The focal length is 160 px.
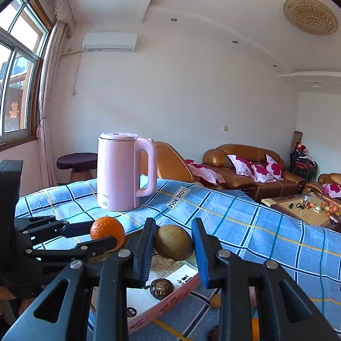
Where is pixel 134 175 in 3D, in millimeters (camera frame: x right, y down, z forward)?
(-101, 14, 443)

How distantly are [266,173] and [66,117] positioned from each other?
3.179 m

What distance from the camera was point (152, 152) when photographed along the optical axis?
41.6 cm

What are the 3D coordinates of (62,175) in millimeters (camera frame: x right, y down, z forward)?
(-1507, 51, 1886)

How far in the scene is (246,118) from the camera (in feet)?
9.083

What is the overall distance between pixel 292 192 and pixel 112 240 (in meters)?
3.195

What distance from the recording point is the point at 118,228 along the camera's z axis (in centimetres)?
19.1

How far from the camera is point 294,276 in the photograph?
20.6 cm

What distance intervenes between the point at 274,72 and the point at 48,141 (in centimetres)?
462.7

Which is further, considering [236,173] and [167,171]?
[236,173]

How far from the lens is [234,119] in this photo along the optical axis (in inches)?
106.00

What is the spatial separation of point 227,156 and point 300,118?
3.027 meters

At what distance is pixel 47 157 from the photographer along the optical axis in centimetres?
163.3

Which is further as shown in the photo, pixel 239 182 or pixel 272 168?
pixel 272 168

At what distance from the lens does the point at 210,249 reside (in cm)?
7.6

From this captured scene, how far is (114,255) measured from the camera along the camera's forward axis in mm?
70

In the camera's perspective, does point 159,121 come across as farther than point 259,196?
Yes
